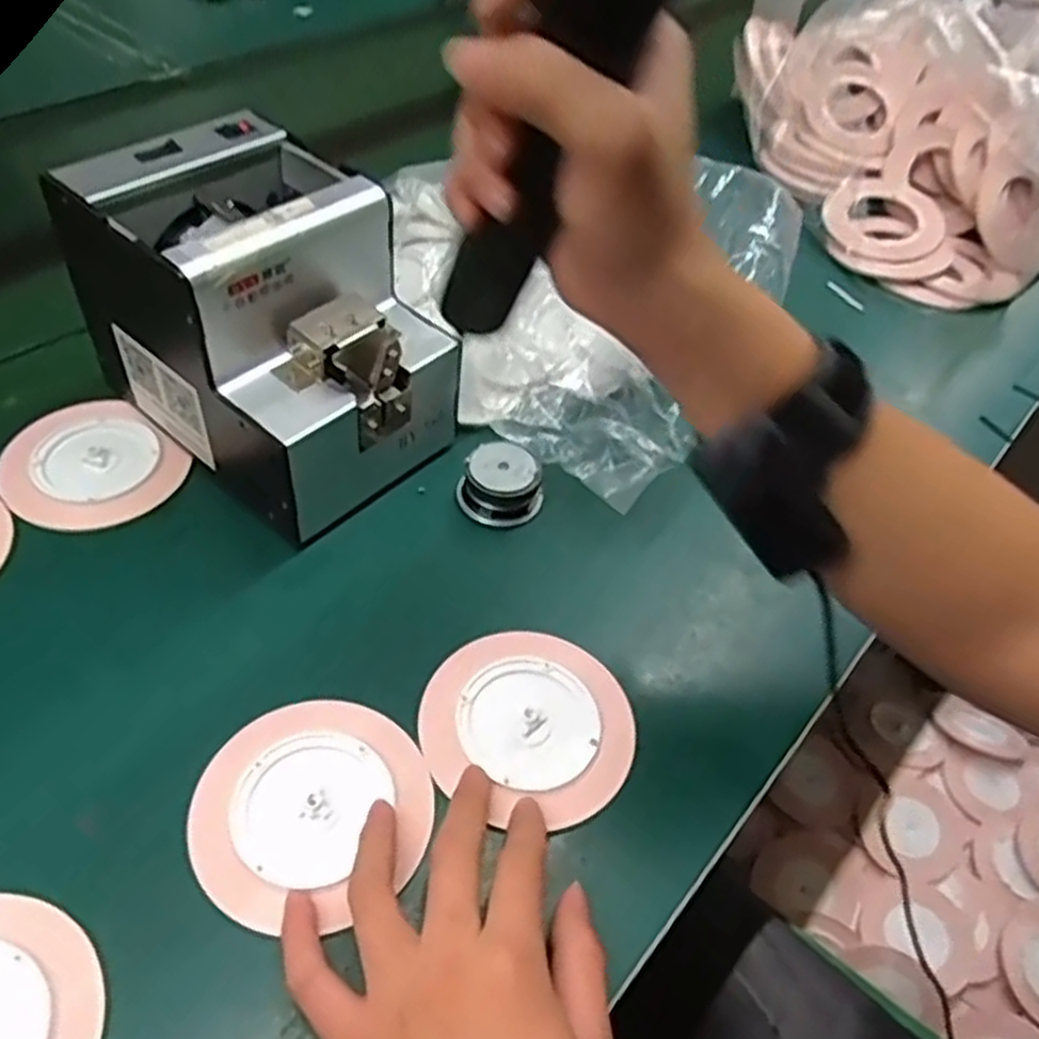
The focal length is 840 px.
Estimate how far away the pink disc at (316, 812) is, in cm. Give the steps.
Endpoints: (187, 817), (435, 817)
True span ≈ 10.8 cm
Apparent span = 435 − 187 = 248 px
Distance from the camera = focal length × true span ÷ apparent span = 840 × 10.8 ÷ 248 = 36.6 cm
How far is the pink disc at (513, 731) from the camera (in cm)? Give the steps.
Endpoints: (417, 731), (636, 731)
True span ≈ 10.5 cm
Apparent span = 636 − 417 = 219 px
Distance from the camera = focal length × true span ÷ apparent span = 840 × 10.5 ÷ 219 = 40.3 cm
